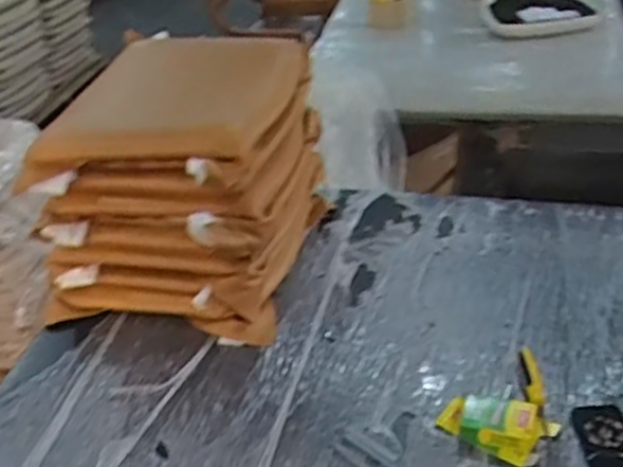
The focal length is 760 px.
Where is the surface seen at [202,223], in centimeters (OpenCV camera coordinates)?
(-19.0, -1.7, 132.0)

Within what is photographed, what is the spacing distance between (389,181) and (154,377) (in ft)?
4.627

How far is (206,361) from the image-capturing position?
1.381 meters

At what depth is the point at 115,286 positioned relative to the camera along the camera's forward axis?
1481 millimetres

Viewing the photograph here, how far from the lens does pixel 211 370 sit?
137.6 cm

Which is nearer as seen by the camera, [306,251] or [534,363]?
[534,363]

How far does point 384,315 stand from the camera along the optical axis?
1.437 m

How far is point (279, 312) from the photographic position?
4.766 ft

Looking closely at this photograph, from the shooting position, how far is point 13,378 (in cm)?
139.3

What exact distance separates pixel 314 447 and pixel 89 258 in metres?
0.579

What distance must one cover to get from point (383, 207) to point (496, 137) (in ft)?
3.761

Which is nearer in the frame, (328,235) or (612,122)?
(328,235)

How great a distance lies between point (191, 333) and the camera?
58.14 inches

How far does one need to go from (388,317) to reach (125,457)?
1.754 feet

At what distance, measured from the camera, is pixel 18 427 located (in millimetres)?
1276

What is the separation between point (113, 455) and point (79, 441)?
6.8cm

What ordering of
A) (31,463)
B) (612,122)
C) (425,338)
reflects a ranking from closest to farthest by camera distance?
(31,463) < (425,338) < (612,122)

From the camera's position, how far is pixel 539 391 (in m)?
1.263

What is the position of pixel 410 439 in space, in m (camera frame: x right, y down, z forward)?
(0.158, 0.327, 1.194)

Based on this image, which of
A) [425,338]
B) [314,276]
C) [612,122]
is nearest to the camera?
[425,338]

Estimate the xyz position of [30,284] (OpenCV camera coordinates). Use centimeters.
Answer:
(-83.3, 15.0, 223.9)

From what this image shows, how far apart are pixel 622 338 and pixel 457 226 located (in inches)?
17.03
